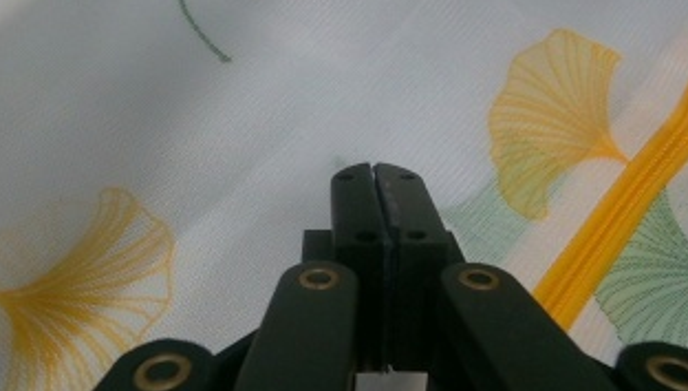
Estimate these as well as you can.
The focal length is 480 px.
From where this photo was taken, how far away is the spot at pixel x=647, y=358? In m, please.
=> ~0.060 m
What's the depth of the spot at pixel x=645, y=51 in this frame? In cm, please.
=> ~14.2 cm
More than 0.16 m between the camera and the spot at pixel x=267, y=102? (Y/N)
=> N
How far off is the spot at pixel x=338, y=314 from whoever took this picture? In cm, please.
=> ~6.6 cm
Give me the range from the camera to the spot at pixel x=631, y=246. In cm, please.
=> ~11.8 cm
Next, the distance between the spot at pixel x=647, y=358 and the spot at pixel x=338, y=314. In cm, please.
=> ~4.0 cm
